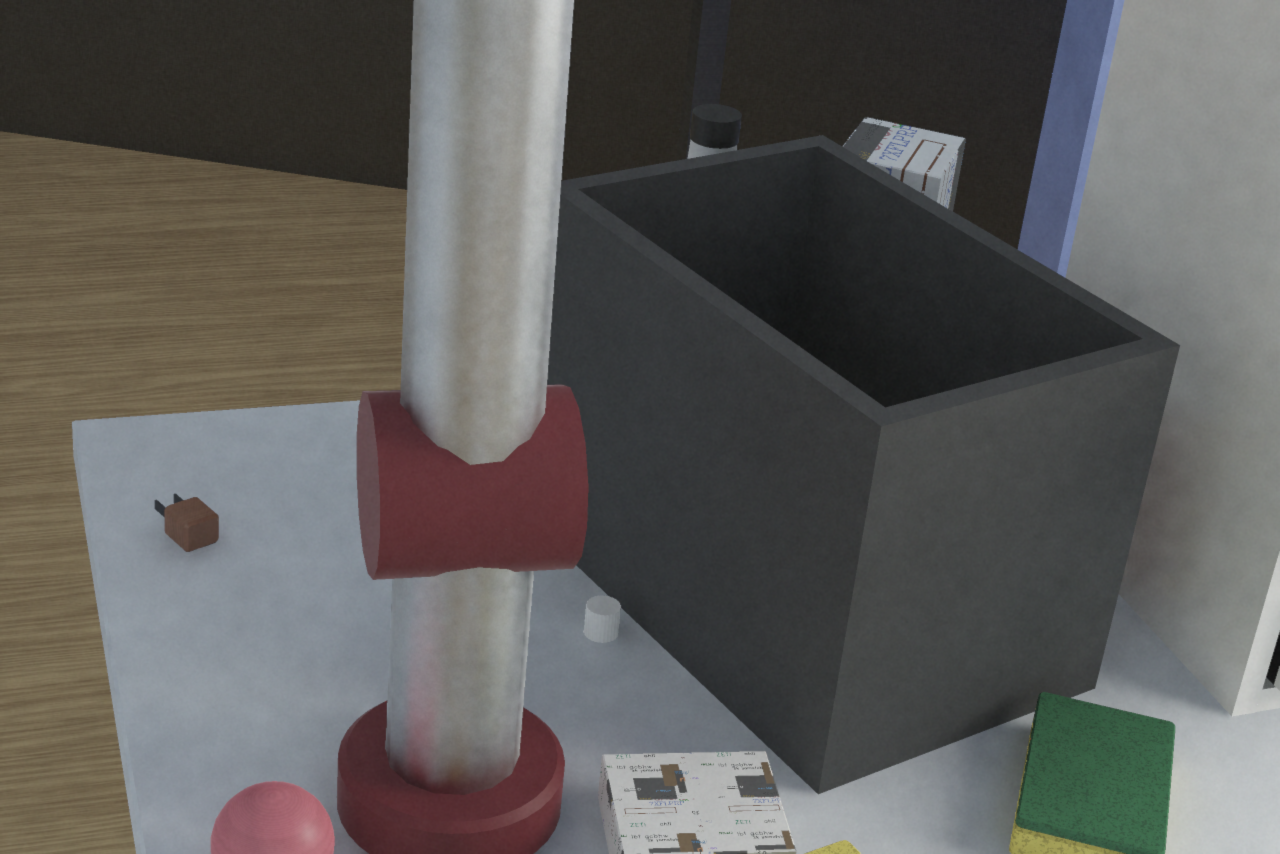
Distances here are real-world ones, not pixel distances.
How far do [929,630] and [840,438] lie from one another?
131 mm

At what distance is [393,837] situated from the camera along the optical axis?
0.99 meters

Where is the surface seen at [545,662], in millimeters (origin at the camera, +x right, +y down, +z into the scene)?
(-52, 130, 1162)

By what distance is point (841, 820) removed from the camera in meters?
1.07

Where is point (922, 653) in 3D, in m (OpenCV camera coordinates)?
(0.145, 0.116, 1.078)

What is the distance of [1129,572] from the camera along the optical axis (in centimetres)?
126.2

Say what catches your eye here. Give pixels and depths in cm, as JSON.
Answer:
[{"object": "cap", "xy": [602, 619], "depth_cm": 117.5}, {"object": "charger", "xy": [189, 522], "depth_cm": 121.3}]

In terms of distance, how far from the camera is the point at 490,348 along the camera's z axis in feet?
2.92

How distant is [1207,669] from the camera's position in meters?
1.20

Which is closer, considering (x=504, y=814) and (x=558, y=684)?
(x=504, y=814)

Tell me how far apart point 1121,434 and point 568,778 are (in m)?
0.34

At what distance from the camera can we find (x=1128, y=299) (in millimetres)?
1236

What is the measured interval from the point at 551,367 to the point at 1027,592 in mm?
307

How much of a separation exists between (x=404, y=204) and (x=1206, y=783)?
2.88m

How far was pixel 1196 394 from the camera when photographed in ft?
3.87

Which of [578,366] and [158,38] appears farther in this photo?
[158,38]

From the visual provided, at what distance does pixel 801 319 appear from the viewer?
1324 mm

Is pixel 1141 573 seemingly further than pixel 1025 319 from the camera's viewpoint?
Yes
